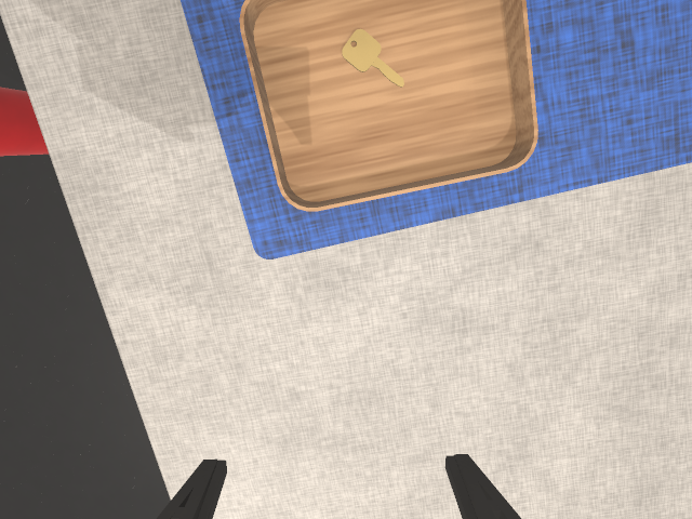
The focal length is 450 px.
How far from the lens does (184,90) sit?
313 mm

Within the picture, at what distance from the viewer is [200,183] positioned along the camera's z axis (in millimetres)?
329

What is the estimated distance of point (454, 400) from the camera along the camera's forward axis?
0.38 m

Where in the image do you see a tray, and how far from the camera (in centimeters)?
(378, 120), 31.6 centimeters

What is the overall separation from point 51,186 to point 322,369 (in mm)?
1010

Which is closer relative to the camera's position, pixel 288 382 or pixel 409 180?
pixel 409 180

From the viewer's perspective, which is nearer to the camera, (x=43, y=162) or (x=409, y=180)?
(x=409, y=180)

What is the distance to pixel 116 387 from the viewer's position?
3.942 feet

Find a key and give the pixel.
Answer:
[368, 56]

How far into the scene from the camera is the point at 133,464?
1263 mm

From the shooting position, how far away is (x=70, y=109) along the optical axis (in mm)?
316

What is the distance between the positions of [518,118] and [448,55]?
0.212ft

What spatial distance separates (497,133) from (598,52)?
85 millimetres

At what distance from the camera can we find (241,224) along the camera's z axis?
337 mm

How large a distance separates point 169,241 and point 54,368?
1.10 metres

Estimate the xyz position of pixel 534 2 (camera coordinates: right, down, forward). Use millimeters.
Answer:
(126, -172, 300)

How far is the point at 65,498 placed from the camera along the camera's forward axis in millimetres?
1291

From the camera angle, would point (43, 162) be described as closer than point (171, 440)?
No

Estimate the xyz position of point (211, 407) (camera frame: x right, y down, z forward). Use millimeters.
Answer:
(-113, 124, 376)
